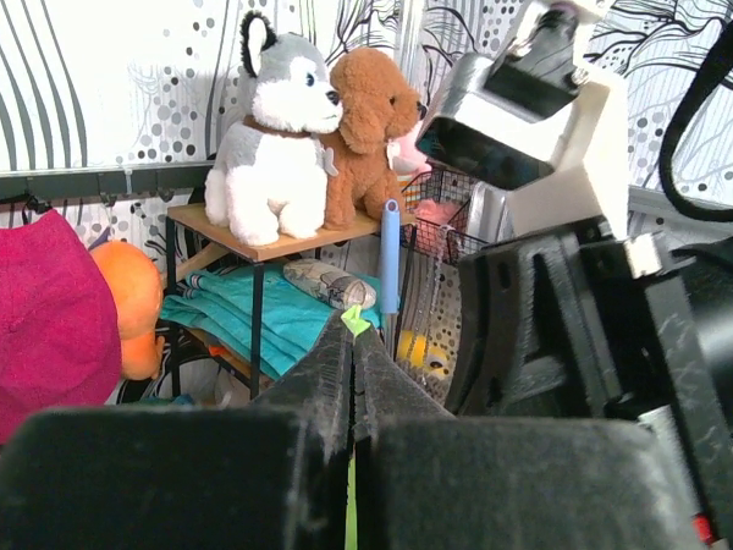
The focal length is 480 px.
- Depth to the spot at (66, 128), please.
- Around 54.0 centimeters.
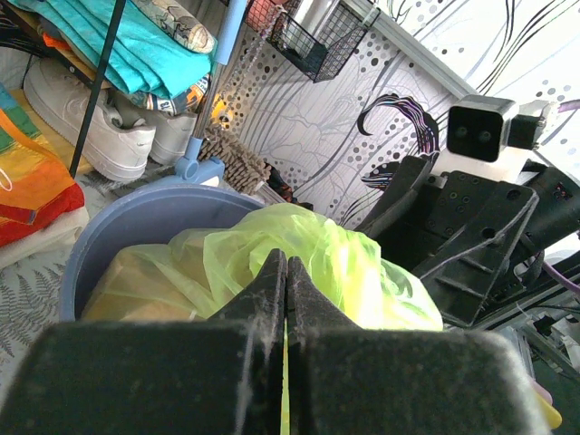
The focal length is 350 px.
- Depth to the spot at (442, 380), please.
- Around 3.2 centimeters.
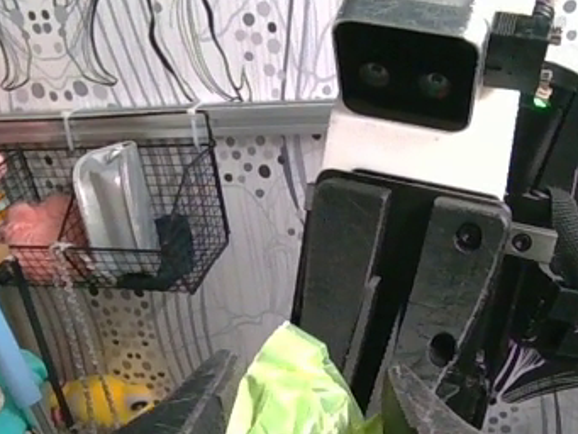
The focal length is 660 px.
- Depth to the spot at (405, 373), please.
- Around 13.1 centimeters.
